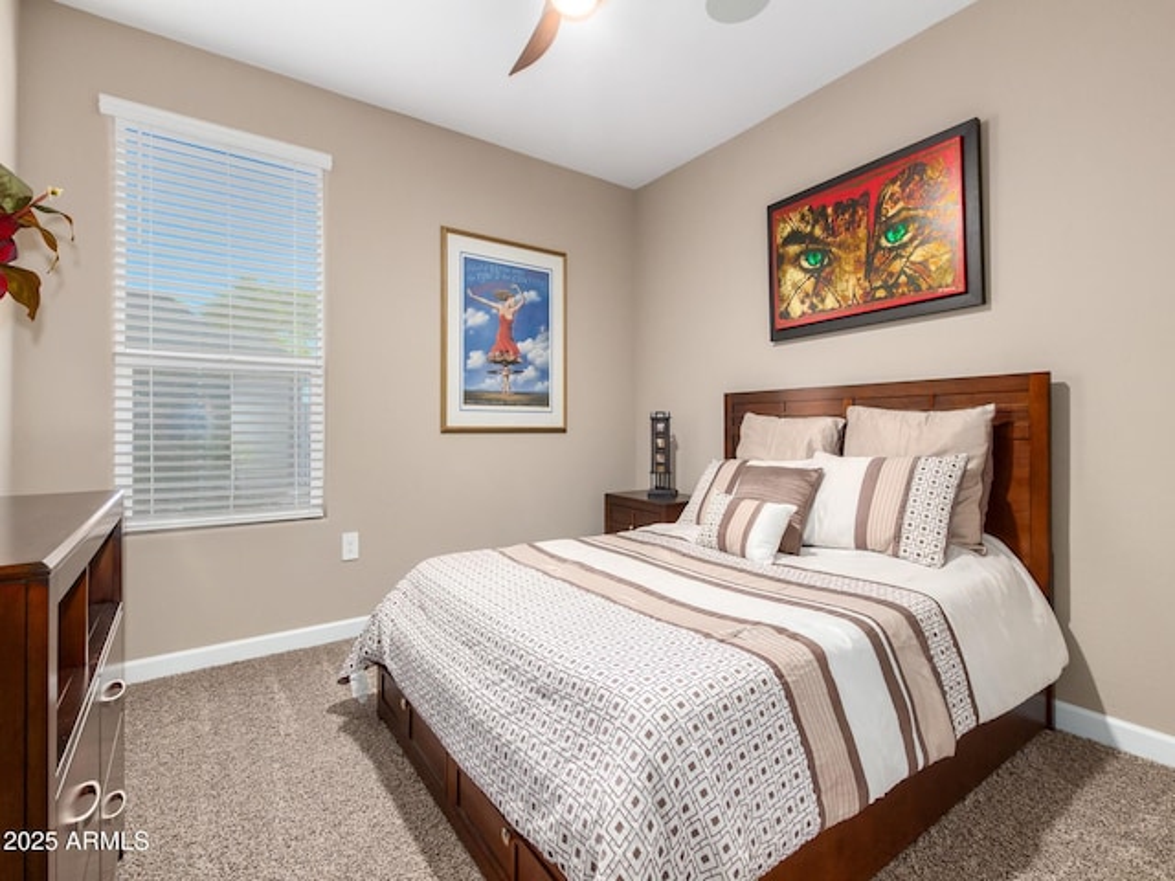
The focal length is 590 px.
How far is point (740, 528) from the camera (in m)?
2.145
